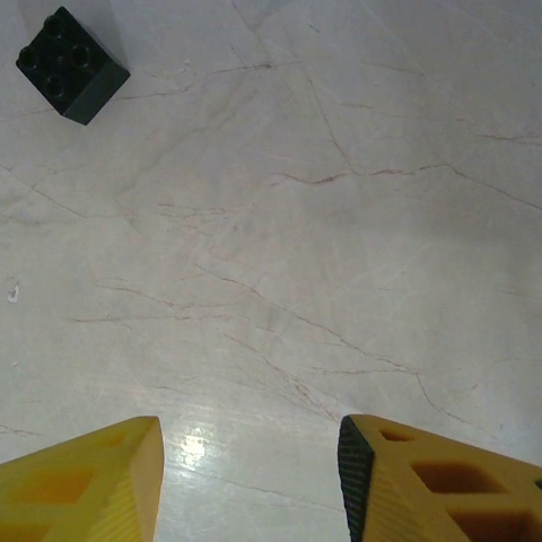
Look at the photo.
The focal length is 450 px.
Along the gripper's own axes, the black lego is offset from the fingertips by seven centimetres to the left, seven centimetres up and thirteen centimetres forward.
